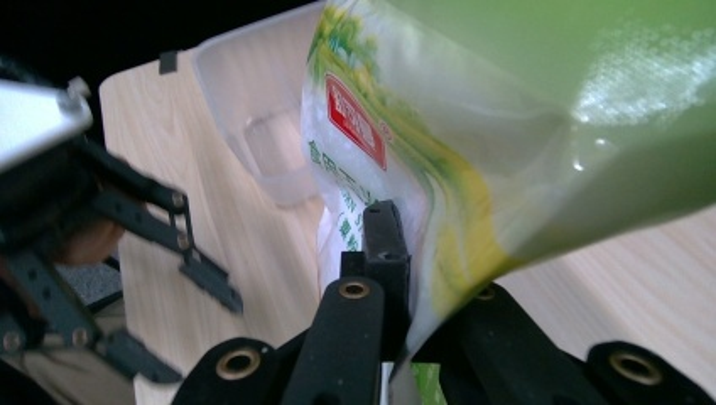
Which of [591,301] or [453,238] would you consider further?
[591,301]

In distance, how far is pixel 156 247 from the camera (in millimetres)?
315

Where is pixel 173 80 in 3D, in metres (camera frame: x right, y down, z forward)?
(-0.227, -0.150, 0.449)

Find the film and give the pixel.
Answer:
[439, 169]

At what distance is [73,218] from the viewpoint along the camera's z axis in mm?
179

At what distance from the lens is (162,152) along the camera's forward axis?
0.38m

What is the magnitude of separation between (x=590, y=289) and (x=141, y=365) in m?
0.28

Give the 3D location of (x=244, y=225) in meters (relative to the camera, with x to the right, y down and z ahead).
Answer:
(-0.100, 0.020, 0.322)

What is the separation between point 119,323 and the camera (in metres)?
0.36

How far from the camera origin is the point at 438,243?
7.6 cm

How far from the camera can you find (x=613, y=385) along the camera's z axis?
5.1cm

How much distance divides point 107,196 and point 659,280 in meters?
0.36

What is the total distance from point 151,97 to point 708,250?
0.56 meters

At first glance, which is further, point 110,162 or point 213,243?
point 213,243

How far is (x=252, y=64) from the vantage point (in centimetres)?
35.1

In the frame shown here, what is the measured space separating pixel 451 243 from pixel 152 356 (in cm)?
16.2

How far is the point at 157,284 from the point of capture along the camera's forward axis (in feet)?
0.97
